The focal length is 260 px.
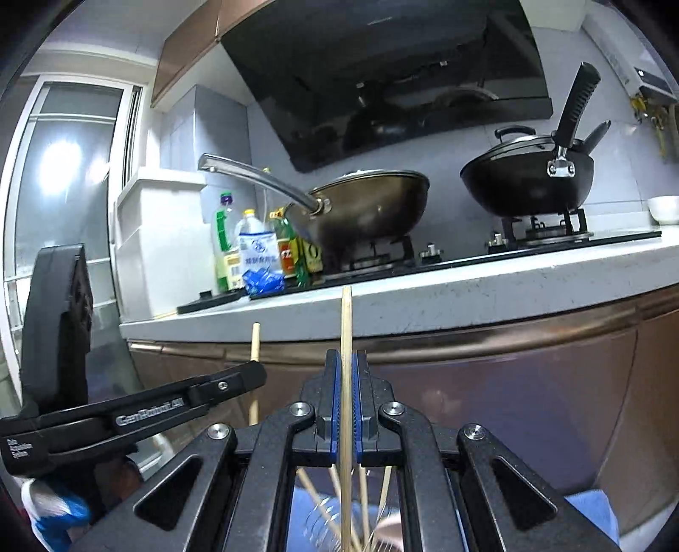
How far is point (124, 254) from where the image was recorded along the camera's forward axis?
0.49m

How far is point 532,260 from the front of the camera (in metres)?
0.21

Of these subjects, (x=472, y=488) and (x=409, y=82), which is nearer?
(x=472, y=488)

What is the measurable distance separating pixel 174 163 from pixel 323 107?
565mm

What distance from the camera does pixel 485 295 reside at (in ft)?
0.66

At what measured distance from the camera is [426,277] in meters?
0.25

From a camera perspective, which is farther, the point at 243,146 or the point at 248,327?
the point at 243,146

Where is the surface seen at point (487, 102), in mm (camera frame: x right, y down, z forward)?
(404, -534, 519)

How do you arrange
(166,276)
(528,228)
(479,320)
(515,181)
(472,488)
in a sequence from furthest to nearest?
(166,276) → (528,228) → (515,181) → (479,320) → (472,488)

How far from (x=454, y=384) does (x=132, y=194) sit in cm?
76.2

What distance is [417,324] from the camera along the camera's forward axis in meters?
0.23

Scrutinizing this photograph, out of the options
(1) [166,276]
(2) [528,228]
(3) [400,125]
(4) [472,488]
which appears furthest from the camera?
(3) [400,125]

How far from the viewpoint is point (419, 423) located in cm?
7.1

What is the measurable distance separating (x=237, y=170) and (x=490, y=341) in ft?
1.15

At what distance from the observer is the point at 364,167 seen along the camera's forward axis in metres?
0.78

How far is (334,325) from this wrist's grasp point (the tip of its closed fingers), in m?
0.14

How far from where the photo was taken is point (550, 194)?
0.33 metres

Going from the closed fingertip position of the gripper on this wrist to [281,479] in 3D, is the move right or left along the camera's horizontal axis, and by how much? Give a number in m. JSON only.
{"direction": "left", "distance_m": 0.017}

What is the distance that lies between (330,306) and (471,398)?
0.573 ft

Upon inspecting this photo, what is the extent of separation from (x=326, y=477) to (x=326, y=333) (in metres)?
0.26

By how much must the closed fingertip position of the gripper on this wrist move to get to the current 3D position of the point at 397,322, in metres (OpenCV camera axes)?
(0.046, -0.006, 0.108)

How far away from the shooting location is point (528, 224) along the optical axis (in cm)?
43.1

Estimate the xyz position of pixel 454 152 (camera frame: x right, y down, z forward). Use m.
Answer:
(0.328, -0.412, 0.662)

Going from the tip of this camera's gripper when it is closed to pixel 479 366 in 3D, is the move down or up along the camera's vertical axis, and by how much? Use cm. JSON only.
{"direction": "down", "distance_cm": 3.7}

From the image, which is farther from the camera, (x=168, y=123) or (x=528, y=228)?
(x=168, y=123)

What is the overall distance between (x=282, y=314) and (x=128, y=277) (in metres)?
0.53

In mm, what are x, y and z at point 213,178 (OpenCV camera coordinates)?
(-450, -375, 749)
